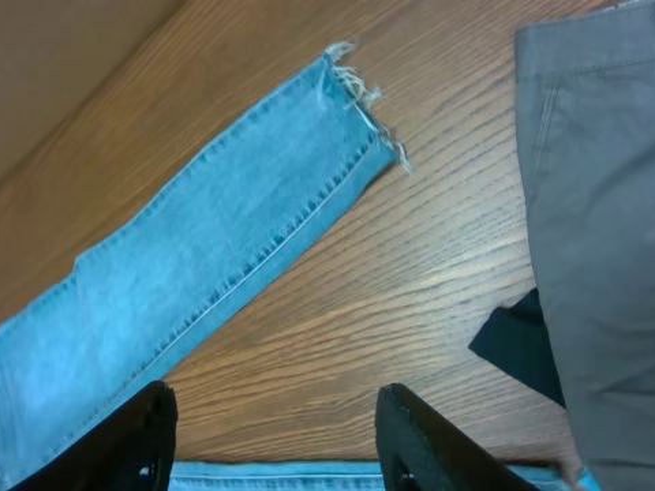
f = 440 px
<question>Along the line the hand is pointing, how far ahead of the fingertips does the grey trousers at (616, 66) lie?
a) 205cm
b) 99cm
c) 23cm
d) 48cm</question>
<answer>c</answer>
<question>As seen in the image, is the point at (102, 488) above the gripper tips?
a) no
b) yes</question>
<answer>a</answer>
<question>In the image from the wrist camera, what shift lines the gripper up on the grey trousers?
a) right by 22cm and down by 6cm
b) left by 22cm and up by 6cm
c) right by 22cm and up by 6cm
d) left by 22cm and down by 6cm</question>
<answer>c</answer>
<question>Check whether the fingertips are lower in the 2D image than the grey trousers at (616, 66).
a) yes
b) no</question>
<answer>a</answer>
